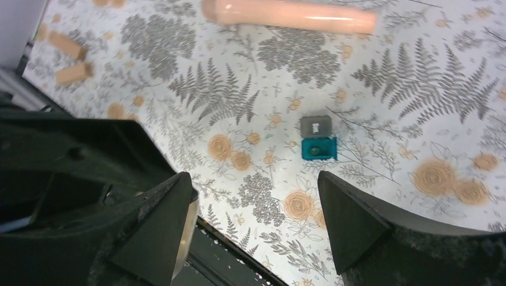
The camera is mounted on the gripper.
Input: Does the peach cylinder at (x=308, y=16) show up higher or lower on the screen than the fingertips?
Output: higher
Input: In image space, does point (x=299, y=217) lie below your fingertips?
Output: yes
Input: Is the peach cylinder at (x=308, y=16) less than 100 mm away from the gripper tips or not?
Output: no
